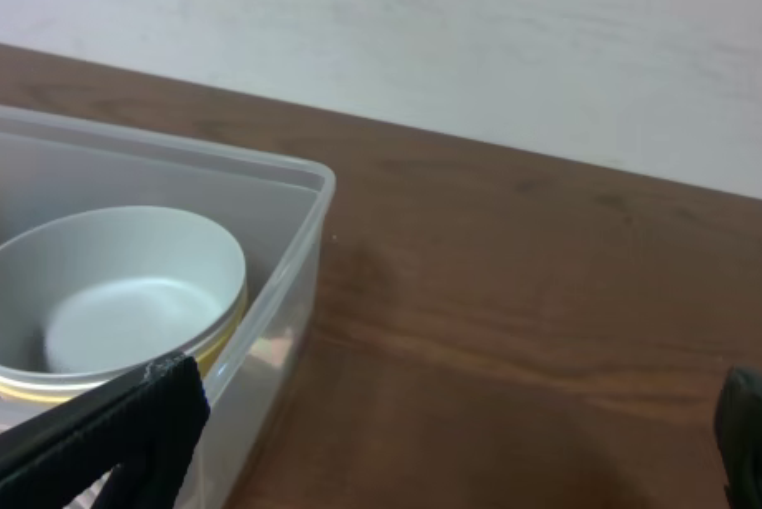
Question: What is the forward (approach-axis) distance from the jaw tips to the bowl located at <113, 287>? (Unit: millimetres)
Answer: 177 millimeters

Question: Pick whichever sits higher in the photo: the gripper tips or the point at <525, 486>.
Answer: The gripper tips

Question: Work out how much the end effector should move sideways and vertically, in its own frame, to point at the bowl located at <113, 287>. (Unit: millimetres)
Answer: Left: 188 millimeters and down: 91 millimeters

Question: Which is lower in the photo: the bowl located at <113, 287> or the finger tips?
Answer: The finger tips

